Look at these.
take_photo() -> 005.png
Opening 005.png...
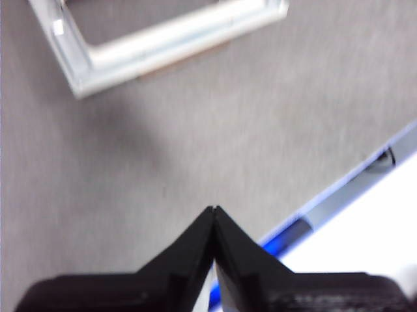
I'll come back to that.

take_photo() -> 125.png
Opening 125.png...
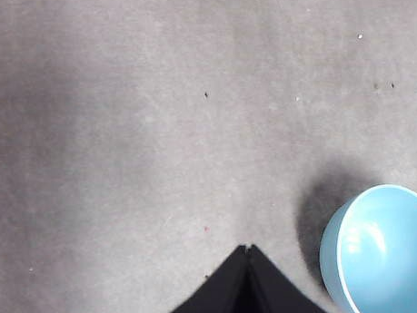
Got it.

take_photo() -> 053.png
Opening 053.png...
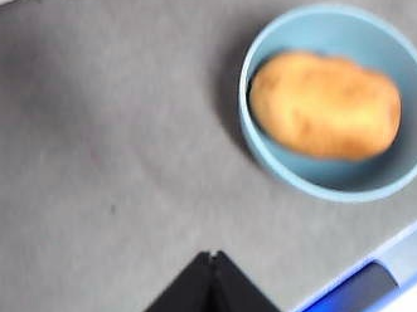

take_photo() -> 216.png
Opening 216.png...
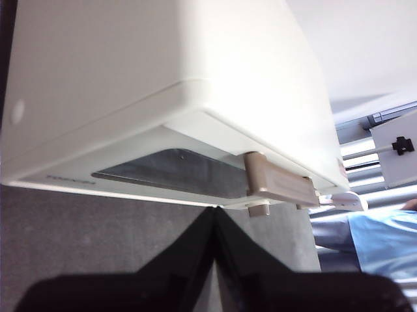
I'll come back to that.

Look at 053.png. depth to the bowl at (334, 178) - 35.9 centimeters
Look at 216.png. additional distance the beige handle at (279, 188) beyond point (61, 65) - 3.3 centimeters
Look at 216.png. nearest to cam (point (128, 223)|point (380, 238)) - Point (128, 223)
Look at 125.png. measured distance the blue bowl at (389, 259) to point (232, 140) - 17.9 centimeters
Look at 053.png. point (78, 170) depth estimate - 34.5 centimeters
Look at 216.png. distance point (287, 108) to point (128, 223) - 21.9 centimeters
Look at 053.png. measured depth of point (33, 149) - 34.4 centimeters
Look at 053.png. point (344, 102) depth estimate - 32.4 centimeters
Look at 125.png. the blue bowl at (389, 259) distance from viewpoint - 35.7 centimeters
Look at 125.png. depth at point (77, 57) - 31.3 centimeters
